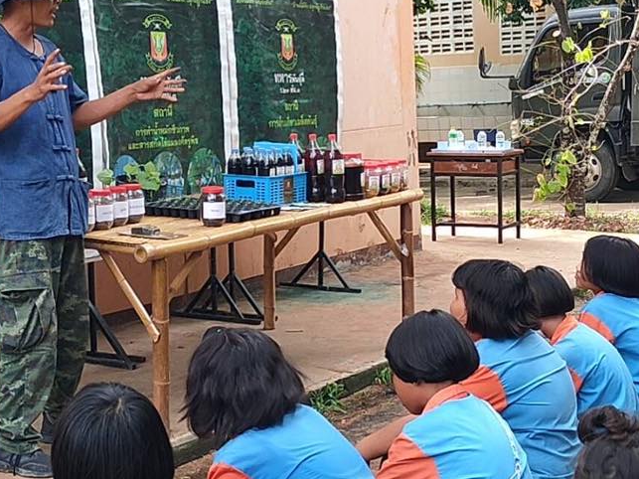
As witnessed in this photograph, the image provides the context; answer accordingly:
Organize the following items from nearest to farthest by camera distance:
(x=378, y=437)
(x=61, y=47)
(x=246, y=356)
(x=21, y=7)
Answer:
1. (x=246, y=356)
2. (x=378, y=437)
3. (x=21, y=7)
4. (x=61, y=47)

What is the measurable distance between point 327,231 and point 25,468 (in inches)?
172

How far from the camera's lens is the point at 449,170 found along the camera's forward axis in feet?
32.0

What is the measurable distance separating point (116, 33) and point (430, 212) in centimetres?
535

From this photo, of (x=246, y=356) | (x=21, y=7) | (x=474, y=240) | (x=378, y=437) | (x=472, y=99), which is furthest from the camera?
(x=472, y=99)

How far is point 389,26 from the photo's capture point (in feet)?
29.6

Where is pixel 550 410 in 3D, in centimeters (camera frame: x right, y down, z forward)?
(72, 53, 367)

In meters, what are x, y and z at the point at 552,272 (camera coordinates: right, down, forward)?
(0.87, 0.12, 4.40)

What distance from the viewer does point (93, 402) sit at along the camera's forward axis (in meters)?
2.29

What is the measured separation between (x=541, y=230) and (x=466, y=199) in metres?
3.88

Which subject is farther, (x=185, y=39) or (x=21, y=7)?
(x=185, y=39)

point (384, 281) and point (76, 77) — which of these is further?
point (384, 281)

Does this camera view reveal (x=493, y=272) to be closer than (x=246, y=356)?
No

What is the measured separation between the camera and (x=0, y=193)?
4205 millimetres

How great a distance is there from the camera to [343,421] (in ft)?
17.7

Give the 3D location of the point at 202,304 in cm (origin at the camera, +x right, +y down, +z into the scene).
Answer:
(-73, 41, 734)

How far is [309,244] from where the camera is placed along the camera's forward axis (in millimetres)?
8251

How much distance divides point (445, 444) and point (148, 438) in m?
0.85

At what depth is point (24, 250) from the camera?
13.8 feet

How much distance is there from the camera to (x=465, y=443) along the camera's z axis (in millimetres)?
2790

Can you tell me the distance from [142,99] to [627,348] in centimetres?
210

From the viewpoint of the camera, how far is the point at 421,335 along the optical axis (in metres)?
3.08

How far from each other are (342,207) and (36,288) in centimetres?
179
